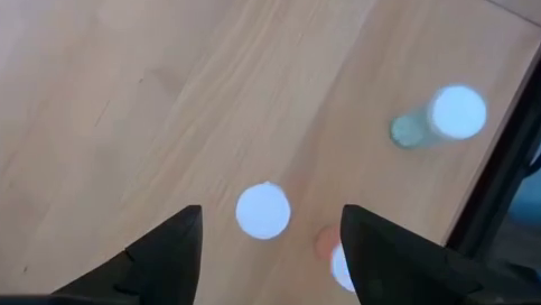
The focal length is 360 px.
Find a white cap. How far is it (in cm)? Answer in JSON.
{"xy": [456, 108], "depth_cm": 17.9}
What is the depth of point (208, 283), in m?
0.235
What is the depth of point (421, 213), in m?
0.237
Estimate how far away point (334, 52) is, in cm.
24.7
